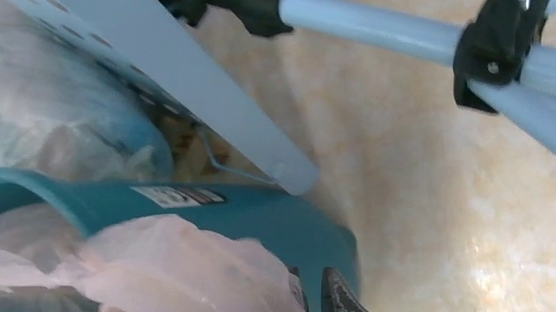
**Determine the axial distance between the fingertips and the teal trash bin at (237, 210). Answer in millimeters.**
125 mm.

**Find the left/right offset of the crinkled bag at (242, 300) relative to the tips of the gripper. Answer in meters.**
Left 0.015 m.

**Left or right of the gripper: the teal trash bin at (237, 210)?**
Left.

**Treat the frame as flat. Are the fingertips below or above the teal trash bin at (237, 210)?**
Below.

